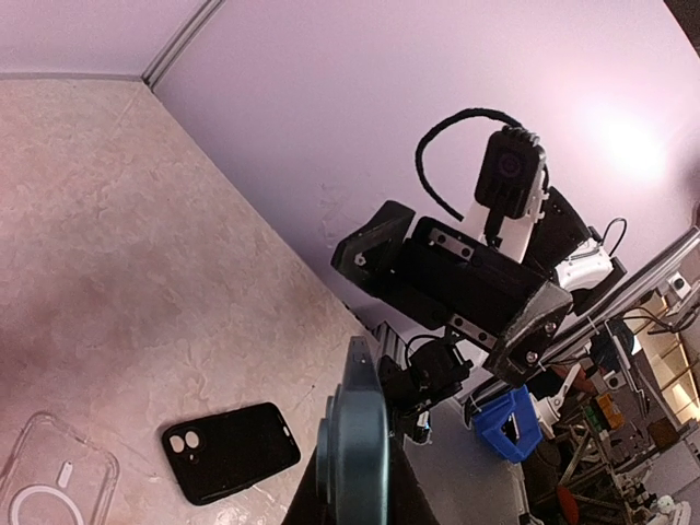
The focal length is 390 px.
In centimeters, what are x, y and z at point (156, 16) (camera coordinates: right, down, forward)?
(-35.8, -45.5, 54.9)

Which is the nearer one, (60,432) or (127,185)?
(60,432)

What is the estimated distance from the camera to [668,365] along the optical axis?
3956 mm

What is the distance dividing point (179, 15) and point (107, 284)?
0.580 metres

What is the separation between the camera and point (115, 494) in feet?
0.713

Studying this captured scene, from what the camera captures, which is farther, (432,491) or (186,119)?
(186,119)

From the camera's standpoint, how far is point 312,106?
0.684 metres

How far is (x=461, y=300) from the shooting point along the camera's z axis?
253 millimetres

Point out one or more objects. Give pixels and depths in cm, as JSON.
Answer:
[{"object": "phone", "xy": [232, 451], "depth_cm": 32.9}]

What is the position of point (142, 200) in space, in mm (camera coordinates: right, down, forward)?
(-274, -83, 455)

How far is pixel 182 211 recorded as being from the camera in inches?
20.07

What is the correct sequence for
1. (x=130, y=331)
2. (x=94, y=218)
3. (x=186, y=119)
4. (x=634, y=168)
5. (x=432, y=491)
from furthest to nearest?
(x=186, y=119), (x=634, y=168), (x=432, y=491), (x=94, y=218), (x=130, y=331)

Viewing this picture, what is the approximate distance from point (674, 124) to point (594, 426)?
3.780m

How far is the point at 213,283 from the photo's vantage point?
475 mm

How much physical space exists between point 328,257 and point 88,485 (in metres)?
0.622

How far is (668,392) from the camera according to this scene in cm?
386.9

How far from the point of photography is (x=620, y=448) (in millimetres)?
2874

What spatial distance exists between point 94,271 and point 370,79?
21.73 inches
